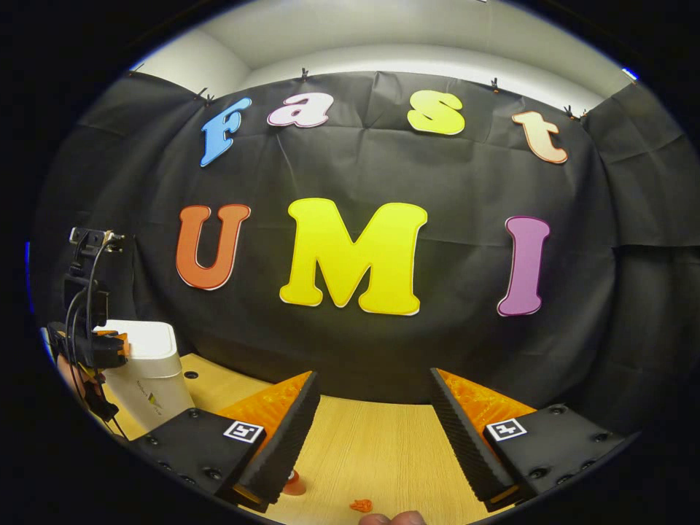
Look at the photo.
depth of pixel <544, 390> - 0.47 metres
the table at <374, 445> distance to camera - 0.39 metres
pixel <292, 123> observed depth - 0.63 metres
pixel <400, 109> camera range - 0.63 metres
